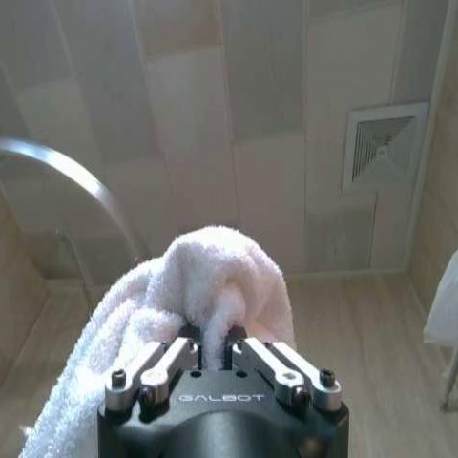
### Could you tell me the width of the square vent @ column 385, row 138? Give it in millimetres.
282

